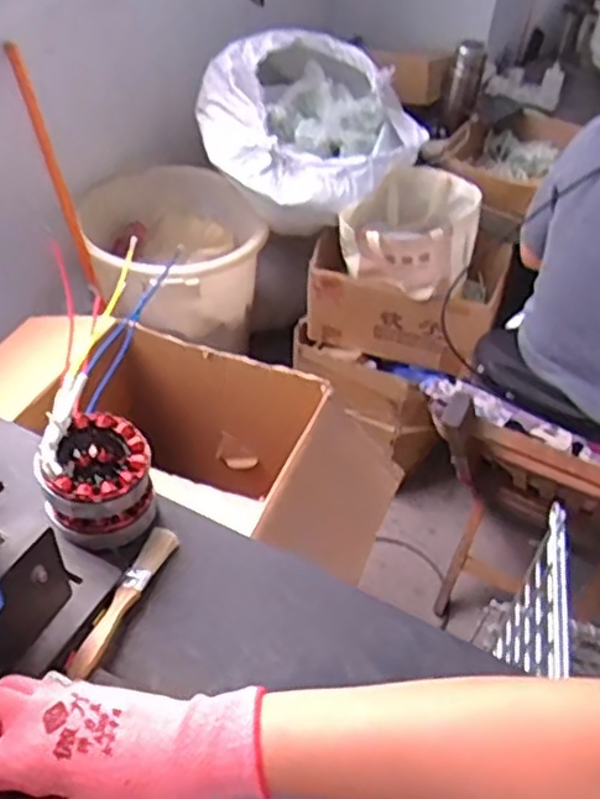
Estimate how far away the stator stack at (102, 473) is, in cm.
61.9
